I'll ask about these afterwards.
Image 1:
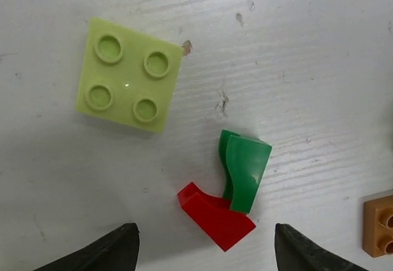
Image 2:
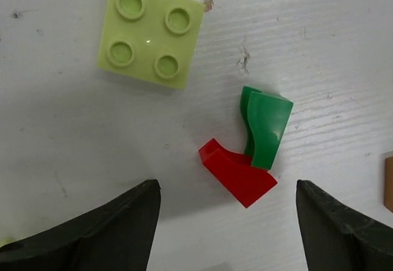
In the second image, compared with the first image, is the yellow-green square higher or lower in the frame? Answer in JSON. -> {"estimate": "higher"}
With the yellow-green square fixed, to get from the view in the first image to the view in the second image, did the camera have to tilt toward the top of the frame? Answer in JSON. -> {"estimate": "no"}
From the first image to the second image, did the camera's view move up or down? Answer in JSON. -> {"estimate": "down"}
